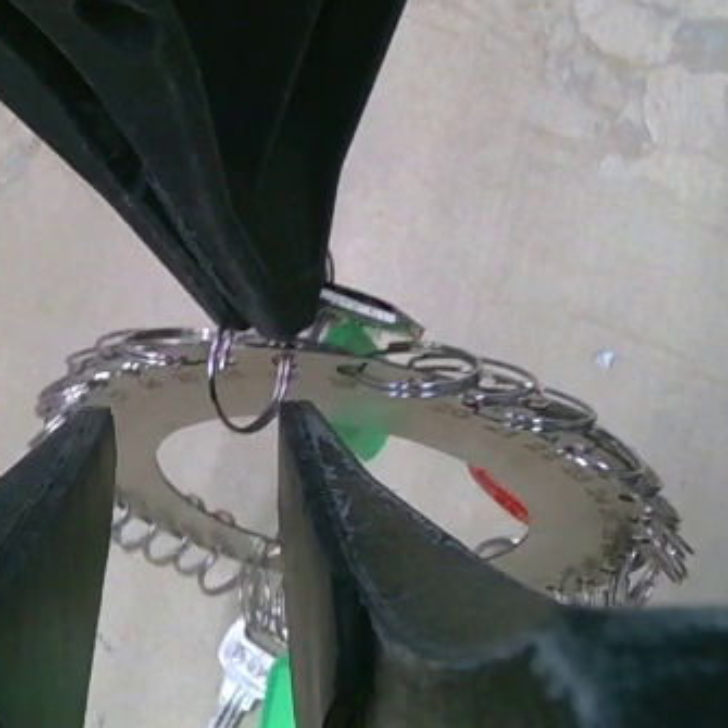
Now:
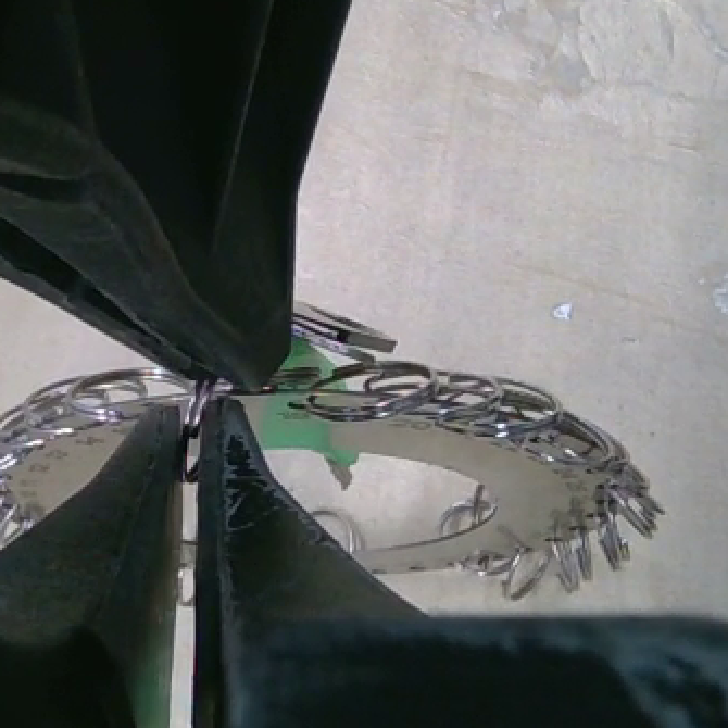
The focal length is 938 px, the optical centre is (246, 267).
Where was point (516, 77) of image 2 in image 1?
[579, 135]
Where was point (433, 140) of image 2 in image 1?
[493, 187]
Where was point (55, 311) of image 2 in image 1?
[113, 314]
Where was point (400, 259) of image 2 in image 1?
[451, 296]
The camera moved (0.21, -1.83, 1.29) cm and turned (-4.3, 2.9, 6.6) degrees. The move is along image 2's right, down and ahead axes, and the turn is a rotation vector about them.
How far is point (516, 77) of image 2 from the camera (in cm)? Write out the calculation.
Same point in image 1: (579, 135)
Lens distortion: small
Without the rotation = (579, 135) rotated by (4.3, -2.9, -6.6) degrees = (510, 30)
Shift in y = 30 - 77 = -47 px
Pixels from centre = 30 - 267 = -237 px
Depth = (focal length * move down - pixels from centre * move ahead) / shift = (938 * (-1.83) - (-237) * 1.29) / (-47) = (-1716.54 - (-305.73)) / (-47) = -1410.81 / (-47) = 30.0 cm
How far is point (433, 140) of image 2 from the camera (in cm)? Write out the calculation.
Same point in image 1: (493, 187)
Lens distortion: small
Without the rotation = (493, 187) rotated by (4.3, -2.9, -6.6) degrees = (430, 92)
Shift in y = 92 - 140 = -48 px
Pixels from centre = 92 - 267 = -175 px
Depth = (focal length * move down - pixels from centre * move ahead) / shift = (938 * (-1.83) - (-175) * 1.29) / (-48) = (-1716.54 - (-225.75)) / (-48) = -1490.79 / (-48) = 31.1 cm
